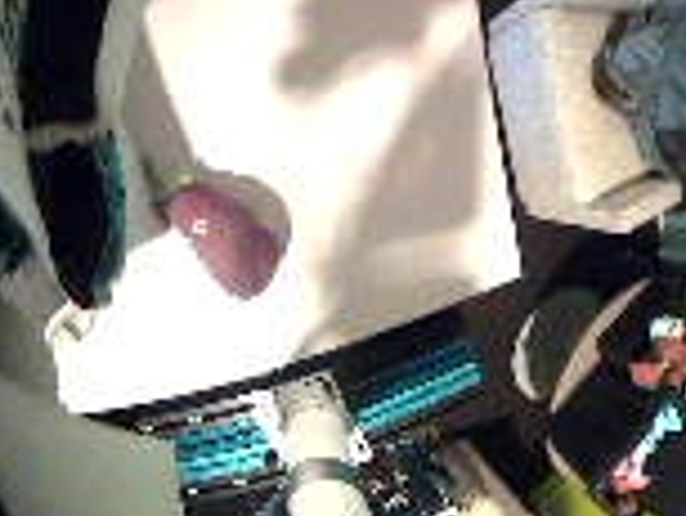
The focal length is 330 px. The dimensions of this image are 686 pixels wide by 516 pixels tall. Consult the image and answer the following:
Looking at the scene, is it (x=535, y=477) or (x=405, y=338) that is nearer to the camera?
(x=405, y=338)

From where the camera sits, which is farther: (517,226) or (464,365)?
(517,226)

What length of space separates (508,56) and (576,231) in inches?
37.14

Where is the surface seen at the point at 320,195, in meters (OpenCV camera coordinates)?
(-0.030, -0.077, 0.446)

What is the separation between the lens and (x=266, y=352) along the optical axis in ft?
1.587

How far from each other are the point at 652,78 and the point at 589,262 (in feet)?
3.340

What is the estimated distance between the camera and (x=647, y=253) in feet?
4.715

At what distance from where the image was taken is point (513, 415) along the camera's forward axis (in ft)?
4.921

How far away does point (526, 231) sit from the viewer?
131.2 cm

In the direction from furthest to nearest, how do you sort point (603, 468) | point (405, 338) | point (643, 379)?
point (643, 379)
point (603, 468)
point (405, 338)

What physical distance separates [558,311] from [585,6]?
1.349m

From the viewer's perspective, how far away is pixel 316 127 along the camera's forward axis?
42.7cm

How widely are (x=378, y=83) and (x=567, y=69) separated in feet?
2.355

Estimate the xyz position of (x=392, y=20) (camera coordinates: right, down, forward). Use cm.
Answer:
(3.7, -31.7, 39.8)

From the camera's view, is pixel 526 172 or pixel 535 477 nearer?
pixel 526 172

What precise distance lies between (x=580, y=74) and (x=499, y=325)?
1095 millimetres

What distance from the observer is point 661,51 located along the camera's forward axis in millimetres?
577

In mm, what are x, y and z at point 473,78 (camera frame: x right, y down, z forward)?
(169, -262, 422)

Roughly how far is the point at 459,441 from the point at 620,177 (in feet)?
4.199

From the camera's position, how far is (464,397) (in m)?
0.576

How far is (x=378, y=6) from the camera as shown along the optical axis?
0.393 m

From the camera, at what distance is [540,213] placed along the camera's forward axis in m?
1.054

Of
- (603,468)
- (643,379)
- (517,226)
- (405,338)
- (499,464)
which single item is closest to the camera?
(405,338)
